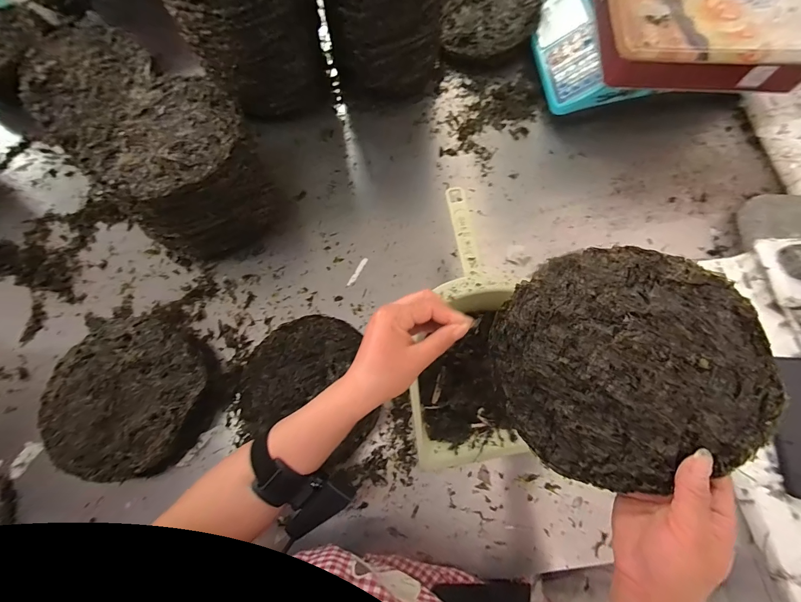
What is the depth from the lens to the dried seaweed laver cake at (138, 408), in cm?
47.3
